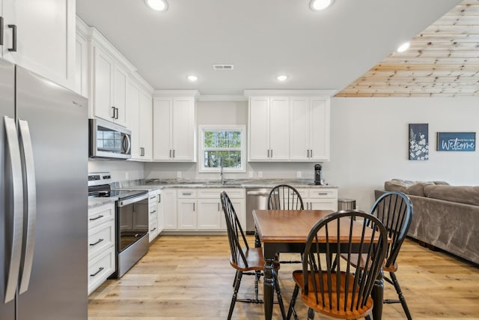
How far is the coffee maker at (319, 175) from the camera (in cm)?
417.6
